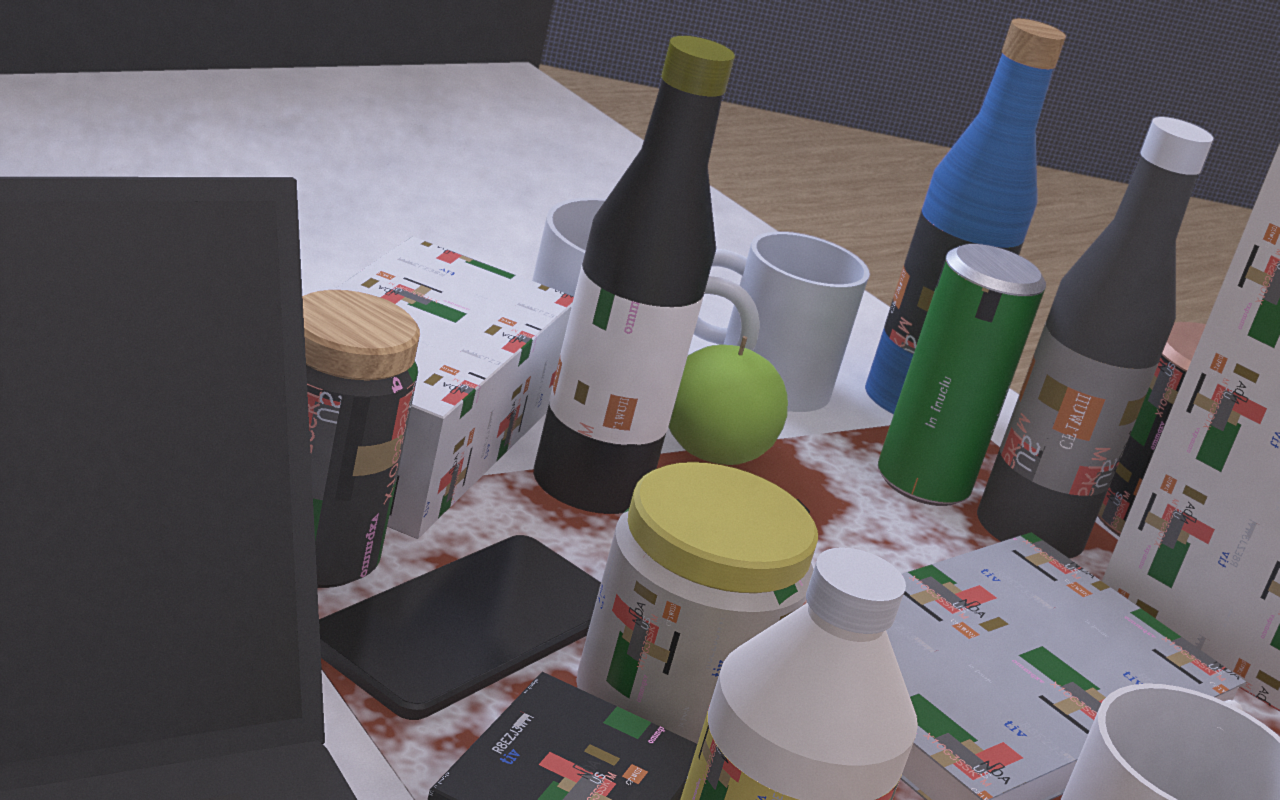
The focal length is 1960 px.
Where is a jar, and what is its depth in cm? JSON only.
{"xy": [355, 423], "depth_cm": 80.8}
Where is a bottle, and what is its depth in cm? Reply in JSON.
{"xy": [1096, 355], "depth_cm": 97.3}
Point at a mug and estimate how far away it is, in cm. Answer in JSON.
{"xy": [796, 309], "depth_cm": 108.0}
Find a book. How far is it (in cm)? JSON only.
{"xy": [1023, 668], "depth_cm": 88.9}
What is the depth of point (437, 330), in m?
0.946
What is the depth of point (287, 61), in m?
1.404
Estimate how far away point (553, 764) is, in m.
0.733
